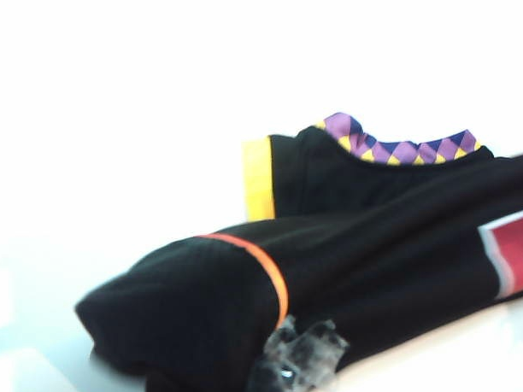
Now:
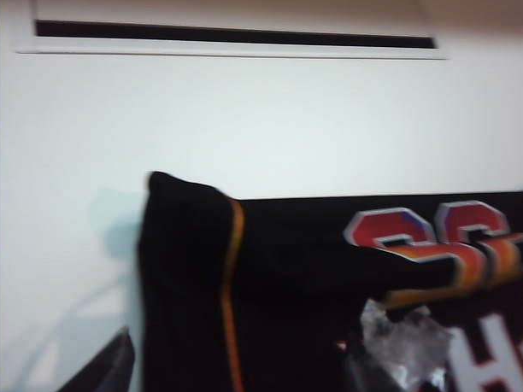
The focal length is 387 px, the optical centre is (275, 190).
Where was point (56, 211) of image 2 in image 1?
out of view
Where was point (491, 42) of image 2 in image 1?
out of view
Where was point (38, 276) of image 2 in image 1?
out of view
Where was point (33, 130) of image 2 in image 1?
out of view
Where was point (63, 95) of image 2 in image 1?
out of view
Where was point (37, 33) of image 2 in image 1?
out of view
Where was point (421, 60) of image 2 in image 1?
out of view
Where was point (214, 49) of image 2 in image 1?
out of view
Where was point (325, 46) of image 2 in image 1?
out of view
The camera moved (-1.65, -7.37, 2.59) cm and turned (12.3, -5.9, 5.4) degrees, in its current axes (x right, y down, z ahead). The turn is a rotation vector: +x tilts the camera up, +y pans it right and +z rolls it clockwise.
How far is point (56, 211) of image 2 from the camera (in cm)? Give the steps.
Match in image 1: out of view, so can't triangulate
Depth ≈ 22.8 cm
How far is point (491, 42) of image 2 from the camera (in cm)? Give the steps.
Match in image 1: out of view, so can't triangulate
Depth ≈ 48.1 cm
